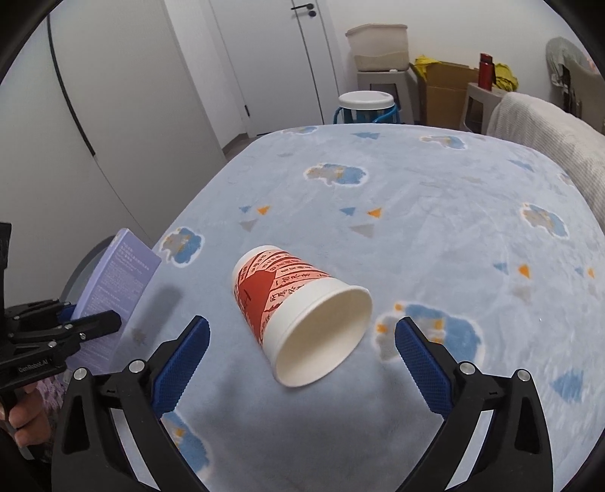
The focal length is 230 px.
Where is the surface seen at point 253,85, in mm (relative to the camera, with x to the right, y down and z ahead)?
(-387, -1324, 1450)

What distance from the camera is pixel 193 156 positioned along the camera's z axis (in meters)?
0.793

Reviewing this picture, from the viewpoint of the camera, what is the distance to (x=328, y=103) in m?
1.445

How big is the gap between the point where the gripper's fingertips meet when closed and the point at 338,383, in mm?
54

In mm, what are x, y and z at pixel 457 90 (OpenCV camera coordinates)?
(817, -862, 791)

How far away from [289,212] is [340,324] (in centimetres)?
16.2

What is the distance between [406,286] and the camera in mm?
170

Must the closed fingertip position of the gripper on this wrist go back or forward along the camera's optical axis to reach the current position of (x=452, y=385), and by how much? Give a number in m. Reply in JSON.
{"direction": "back", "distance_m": 0.071}

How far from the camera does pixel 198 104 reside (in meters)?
0.743

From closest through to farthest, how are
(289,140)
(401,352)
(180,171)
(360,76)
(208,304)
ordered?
(401,352) → (208,304) → (289,140) → (180,171) → (360,76)

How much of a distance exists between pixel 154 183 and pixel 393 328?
0.815 metres

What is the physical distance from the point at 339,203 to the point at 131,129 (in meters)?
0.725

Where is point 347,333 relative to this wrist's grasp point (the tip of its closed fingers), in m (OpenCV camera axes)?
(0.028, 0.015, 0.012)

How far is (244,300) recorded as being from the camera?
13.6 cm

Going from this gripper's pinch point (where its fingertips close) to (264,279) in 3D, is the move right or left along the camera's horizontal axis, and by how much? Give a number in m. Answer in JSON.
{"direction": "left", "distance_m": 0.023}

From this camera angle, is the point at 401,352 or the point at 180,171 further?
the point at 180,171

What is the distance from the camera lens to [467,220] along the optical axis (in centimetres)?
19.5

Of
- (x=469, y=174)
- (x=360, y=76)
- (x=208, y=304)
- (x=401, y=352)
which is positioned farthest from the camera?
(x=360, y=76)

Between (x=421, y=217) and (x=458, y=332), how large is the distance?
123 mm

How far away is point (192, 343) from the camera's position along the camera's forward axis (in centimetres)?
8.8

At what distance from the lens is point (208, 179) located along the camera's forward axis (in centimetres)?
90.0

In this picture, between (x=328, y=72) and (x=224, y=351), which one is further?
(x=328, y=72)

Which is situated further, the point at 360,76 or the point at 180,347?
the point at 360,76

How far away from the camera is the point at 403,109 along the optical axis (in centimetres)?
101.9

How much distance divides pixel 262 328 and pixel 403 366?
0.317 feet

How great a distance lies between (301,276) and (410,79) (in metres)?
1.443

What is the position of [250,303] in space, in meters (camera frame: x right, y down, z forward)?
(-0.030, 0.028, 0.128)
